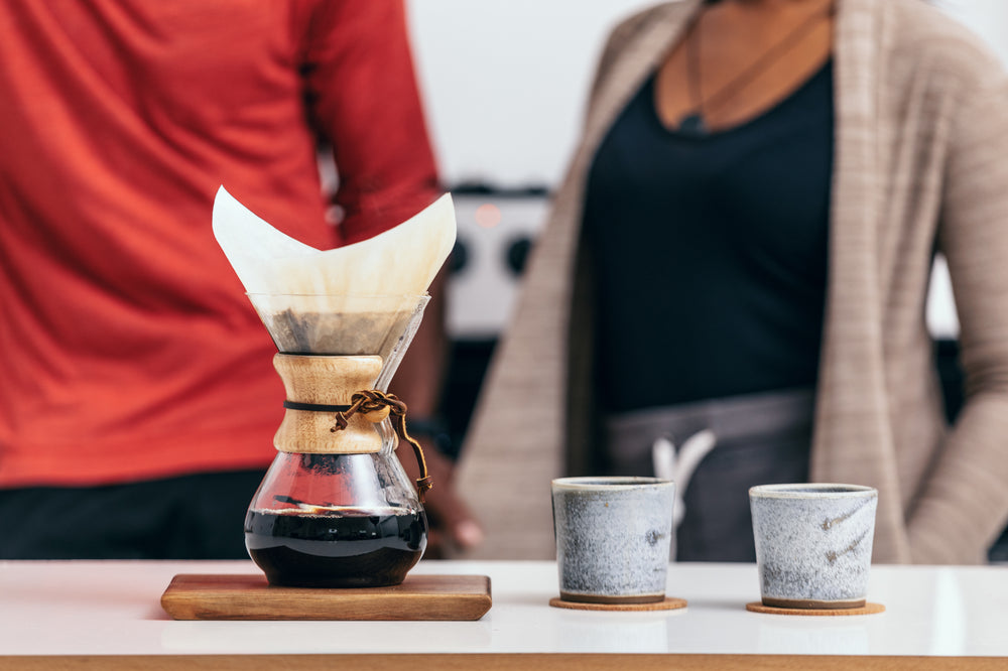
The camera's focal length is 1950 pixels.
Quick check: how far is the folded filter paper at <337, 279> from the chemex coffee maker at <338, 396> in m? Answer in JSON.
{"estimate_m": 0.08}
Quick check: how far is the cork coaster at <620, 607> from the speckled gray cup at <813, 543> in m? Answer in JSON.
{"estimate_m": 0.15}
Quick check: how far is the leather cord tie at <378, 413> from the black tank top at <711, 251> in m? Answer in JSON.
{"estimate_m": 0.94}
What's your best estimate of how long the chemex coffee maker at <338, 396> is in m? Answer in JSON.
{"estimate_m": 0.24}
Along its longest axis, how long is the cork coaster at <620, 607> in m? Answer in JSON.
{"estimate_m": 0.10}
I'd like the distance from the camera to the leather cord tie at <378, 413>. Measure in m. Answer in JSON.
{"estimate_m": 1.38}
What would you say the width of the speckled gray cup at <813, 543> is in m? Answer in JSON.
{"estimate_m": 0.09}
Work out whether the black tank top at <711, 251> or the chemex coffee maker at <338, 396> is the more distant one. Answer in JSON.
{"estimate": "black tank top"}
